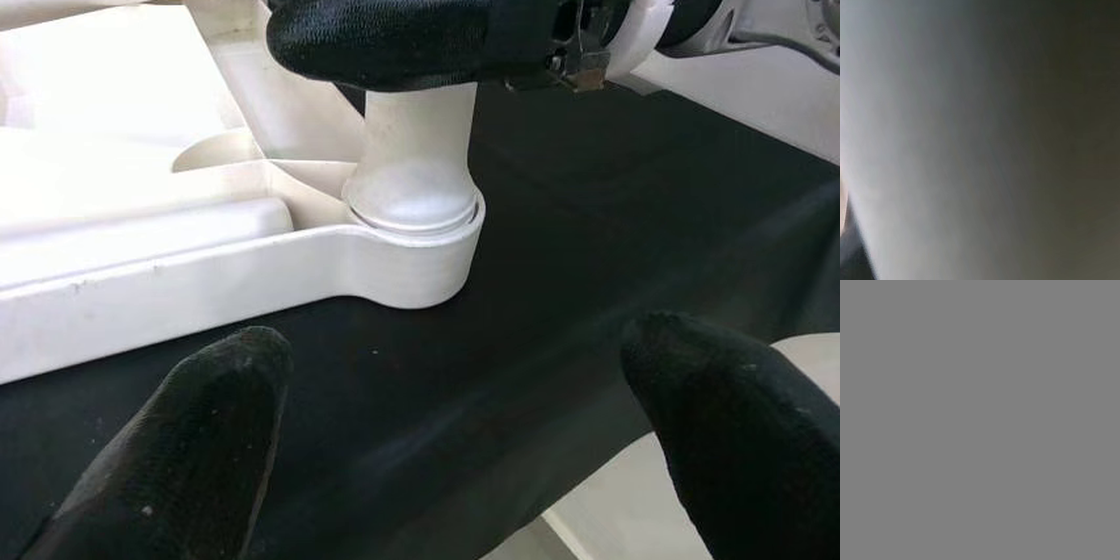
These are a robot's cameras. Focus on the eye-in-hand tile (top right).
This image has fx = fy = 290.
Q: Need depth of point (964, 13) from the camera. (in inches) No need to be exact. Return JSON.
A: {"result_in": 2}
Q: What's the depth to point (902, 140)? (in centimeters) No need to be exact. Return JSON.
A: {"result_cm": 6}
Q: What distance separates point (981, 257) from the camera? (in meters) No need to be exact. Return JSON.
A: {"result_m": 0.06}
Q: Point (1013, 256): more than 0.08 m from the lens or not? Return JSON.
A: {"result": false}
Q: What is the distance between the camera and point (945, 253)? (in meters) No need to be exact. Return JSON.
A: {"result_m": 0.07}
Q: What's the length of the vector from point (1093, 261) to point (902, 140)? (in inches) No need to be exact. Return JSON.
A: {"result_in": 2}
